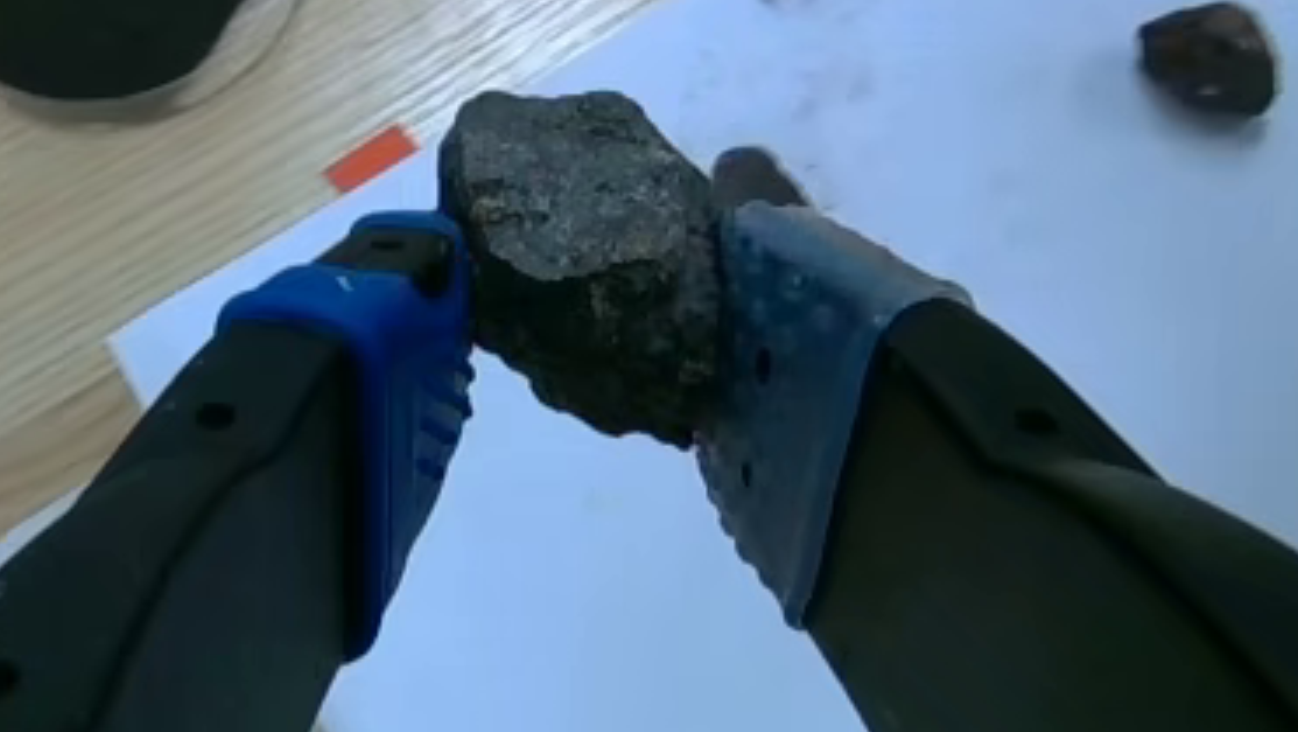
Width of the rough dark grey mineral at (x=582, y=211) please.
Looks like 2.5 cm.
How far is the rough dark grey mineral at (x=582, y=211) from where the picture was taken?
Estimated at 14.3 cm.
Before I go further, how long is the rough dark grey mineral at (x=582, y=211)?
It's about 3.6 cm long.
